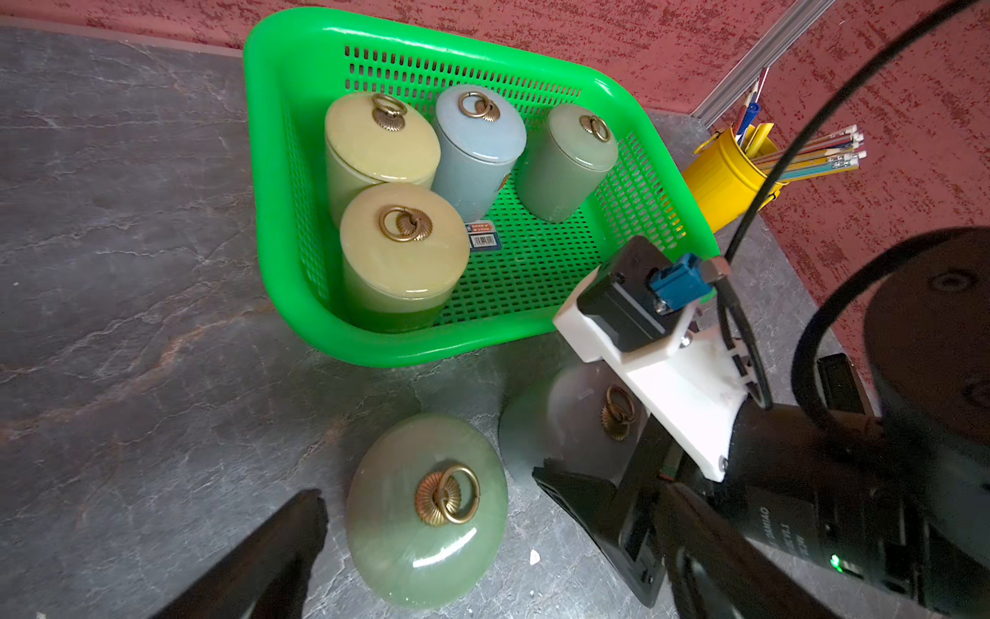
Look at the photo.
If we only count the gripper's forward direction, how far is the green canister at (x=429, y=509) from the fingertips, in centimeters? 4.1cm.
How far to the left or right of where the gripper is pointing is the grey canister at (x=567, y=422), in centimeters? Right by 4.6cm.
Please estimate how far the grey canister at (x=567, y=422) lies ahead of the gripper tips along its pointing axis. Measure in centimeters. 9.6cm.
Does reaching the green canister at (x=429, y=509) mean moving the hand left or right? Left.
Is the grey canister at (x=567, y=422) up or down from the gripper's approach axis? Down.
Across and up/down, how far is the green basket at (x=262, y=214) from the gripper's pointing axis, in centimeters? Left by 12.0cm; up by 4.6cm.
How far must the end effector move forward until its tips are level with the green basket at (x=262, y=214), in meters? 0.121m.
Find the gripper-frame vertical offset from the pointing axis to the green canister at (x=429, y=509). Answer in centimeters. Down by 6.1cm.
